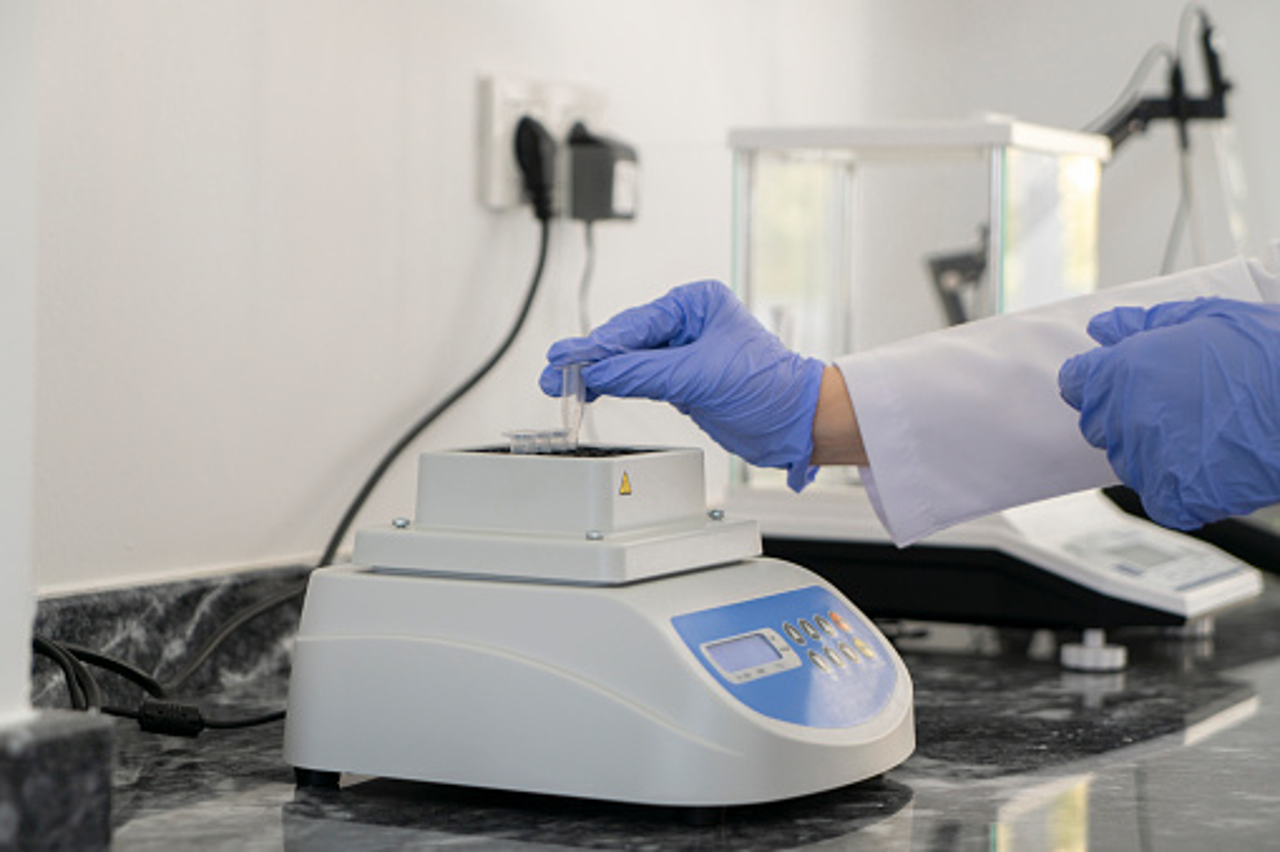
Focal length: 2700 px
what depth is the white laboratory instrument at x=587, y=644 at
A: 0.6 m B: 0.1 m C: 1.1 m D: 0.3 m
C: 1.1 m
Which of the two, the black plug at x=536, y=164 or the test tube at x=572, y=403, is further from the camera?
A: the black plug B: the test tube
A: the black plug
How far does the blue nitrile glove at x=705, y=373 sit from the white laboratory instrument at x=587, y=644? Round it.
0.2 m
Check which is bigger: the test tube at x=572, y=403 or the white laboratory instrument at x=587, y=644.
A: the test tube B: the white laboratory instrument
B: the white laboratory instrument
